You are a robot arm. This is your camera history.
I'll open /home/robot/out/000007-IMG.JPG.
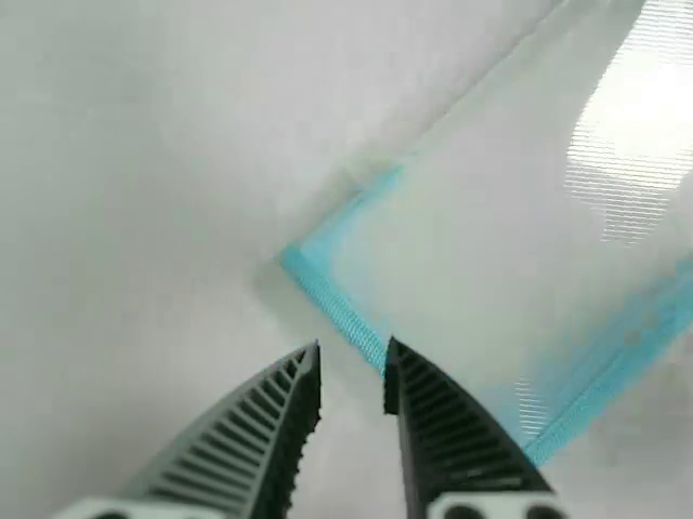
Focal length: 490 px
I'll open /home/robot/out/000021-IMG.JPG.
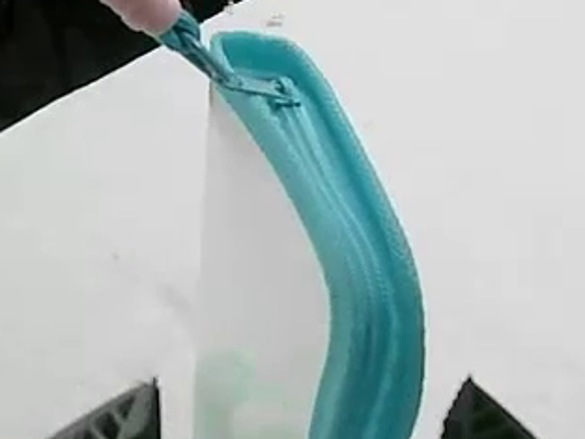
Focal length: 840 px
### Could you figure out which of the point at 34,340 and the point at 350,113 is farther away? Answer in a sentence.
When the point at 34,340 and the point at 350,113 are compared by camera distance, the farther is the point at 350,113.

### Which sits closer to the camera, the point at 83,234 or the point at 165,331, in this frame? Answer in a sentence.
Of the point at 83,234 and the point at 165,331, the lower depth value goes to the point at 165,331.

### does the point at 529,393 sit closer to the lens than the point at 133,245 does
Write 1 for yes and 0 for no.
1

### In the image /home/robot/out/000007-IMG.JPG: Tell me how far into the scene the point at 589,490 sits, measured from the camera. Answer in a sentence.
The camera sees the point at 589,490 at a depth of 197mm.

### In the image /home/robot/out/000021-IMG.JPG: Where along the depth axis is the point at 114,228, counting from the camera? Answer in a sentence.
The estimated depth of the point at 114,228 from the camera is 509mm.

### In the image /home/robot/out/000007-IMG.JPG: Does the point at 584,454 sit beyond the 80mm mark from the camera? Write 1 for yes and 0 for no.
1

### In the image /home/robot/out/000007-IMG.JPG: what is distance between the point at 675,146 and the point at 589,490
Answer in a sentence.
The actual distance between the point at 675,146 and the point at 589,490 is close to 149mm.

